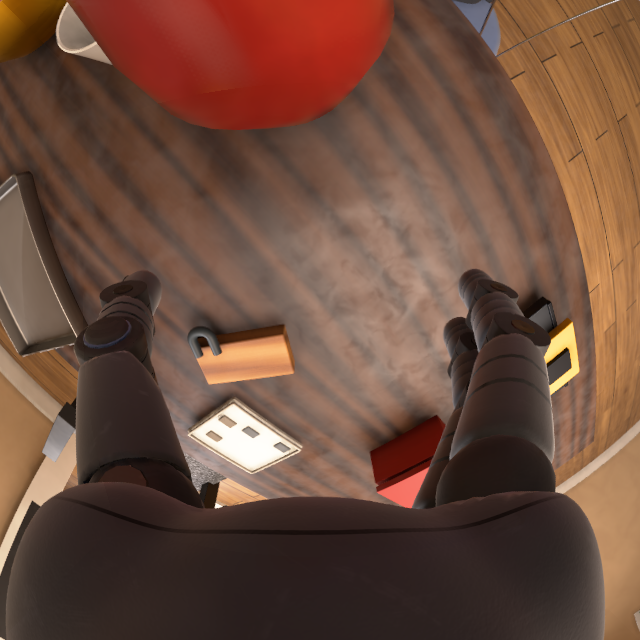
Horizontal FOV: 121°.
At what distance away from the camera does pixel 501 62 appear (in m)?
0.706

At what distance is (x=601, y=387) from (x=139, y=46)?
113.73 inches

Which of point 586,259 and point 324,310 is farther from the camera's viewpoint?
point 586,259

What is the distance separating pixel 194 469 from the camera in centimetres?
91.7

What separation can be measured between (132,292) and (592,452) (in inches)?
163.71

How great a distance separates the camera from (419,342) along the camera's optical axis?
0.390m

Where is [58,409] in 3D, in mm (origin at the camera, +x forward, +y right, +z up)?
(1478, -1820, -623)

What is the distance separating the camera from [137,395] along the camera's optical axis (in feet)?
0.215

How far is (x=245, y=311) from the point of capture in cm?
35.9

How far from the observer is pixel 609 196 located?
0.939m

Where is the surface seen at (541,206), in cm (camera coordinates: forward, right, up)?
(29.6, 28.5, 14.6)

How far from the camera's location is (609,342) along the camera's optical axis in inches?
55.36

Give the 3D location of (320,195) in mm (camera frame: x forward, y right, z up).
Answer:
(295, 1, 129)

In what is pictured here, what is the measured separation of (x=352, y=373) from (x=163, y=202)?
1.065ft

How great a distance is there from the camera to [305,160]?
276mm

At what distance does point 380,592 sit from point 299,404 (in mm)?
433

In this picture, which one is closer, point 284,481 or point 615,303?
point 284,481

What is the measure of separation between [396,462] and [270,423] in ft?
0.709

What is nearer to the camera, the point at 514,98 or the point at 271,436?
the point at 514,98

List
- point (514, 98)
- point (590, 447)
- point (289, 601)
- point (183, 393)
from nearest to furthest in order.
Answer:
point (289, 601), point (514, 98), point (183, 393), point (590, 447)

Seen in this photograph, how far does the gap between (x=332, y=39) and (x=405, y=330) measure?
0.335m

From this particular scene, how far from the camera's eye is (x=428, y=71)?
225 millimetres

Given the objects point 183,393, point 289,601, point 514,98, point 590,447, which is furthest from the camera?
point 590,447
